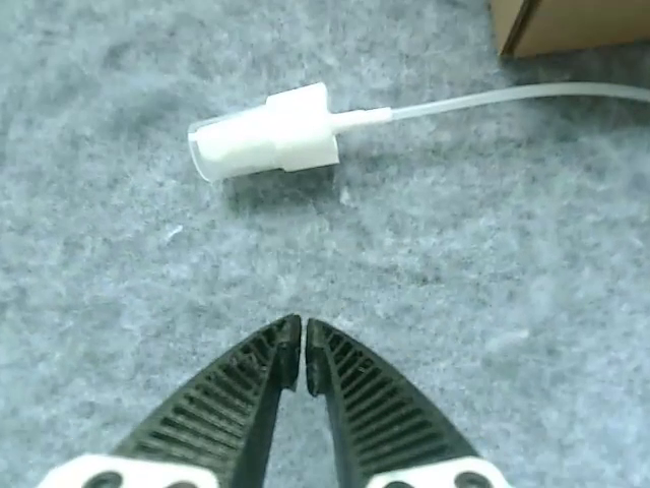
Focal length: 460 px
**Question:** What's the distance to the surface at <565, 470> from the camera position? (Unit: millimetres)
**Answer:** Roughly 125 mm.

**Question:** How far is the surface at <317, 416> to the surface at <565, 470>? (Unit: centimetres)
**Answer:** Close to 6.9 cm.

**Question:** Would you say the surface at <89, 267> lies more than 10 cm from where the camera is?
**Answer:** yes

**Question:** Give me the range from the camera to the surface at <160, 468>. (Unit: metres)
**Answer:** Depth: 0.074 m.

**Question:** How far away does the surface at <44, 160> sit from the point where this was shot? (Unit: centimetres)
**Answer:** 15.4 cm or so.

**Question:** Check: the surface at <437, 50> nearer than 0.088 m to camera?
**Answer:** no

